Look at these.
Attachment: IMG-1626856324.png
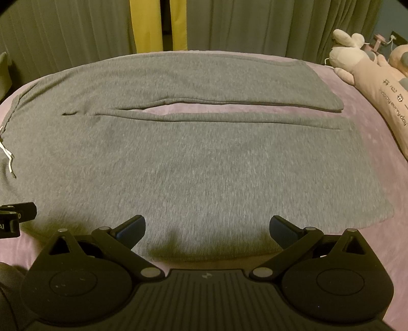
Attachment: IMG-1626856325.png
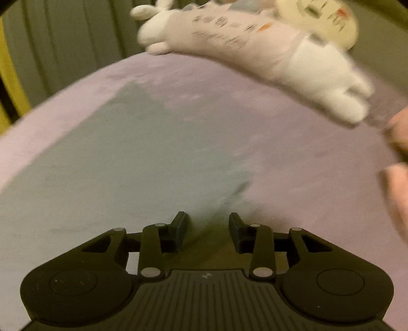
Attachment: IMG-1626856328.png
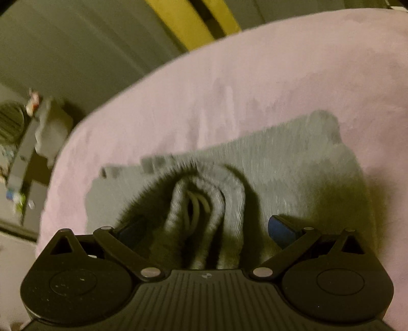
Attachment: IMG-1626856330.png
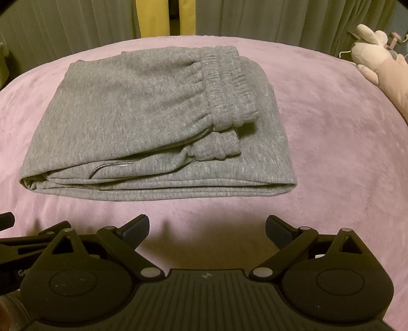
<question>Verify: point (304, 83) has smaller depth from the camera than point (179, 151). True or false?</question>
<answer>false</answer>
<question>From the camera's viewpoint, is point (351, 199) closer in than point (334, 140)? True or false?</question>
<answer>true</answer>
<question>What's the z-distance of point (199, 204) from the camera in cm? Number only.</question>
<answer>20.9</answer>
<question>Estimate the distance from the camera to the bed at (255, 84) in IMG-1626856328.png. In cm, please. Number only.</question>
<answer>25.8</answer>
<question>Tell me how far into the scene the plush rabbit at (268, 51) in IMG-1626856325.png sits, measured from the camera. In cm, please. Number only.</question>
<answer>31.1</answer>
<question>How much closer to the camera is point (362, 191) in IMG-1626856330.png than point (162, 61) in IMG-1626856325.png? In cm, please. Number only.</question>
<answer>20.0</answer>
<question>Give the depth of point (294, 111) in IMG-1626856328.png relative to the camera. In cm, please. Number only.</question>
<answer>21.1</answer>
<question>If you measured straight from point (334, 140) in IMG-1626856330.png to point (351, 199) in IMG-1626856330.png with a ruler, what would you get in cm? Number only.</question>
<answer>10.1</answer>
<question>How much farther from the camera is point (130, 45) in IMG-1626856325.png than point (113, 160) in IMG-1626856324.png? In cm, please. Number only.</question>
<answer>77.9</answer>
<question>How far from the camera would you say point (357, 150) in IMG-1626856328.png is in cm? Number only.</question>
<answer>16.4</answer>
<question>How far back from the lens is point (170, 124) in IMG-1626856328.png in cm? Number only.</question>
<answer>30.8</answer>
